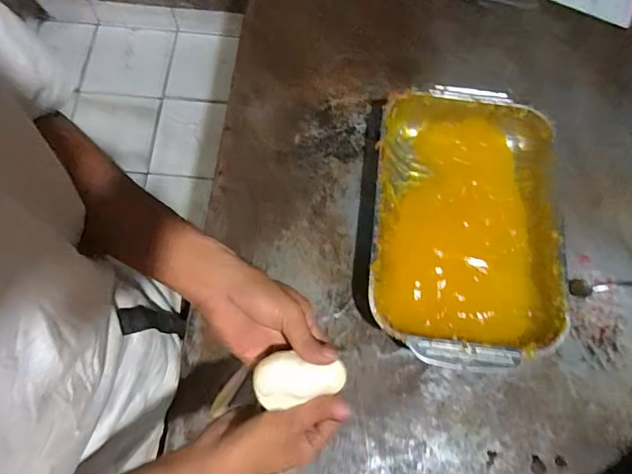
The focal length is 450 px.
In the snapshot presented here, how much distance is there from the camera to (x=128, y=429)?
0.50 m

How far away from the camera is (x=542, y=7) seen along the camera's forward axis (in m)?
0.86

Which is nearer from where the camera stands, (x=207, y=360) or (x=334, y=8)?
(x=207, y=360)

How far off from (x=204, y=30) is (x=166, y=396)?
1453 mm

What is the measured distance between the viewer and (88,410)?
32.3 centimetres

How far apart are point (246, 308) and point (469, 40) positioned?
2.299 feet

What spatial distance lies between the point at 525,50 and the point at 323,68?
0.37 meters

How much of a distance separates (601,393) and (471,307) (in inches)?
8.80

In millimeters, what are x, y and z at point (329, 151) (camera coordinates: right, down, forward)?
(22, -141, 750)

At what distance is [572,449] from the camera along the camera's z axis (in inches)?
24.36

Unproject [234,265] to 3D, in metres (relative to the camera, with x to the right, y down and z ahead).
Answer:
(-0.071, 0.025, 0.395)

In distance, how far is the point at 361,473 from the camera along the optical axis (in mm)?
591

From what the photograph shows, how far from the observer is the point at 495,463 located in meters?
0.60

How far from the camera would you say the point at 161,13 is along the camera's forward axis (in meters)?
1.63

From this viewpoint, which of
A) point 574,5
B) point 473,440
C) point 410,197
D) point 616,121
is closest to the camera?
point 473,440

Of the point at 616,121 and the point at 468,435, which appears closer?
the point at 468,435

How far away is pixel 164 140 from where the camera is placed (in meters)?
1.60

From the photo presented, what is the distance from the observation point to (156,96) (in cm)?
162.4

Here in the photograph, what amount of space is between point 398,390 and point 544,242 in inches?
11.69

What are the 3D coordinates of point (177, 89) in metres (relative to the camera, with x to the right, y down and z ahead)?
(-0.492, -0.522, 1.628)

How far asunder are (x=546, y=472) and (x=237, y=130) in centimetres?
68.4

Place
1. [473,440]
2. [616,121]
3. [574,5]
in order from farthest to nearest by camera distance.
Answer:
[574,5] → [616,121] → [473,440]
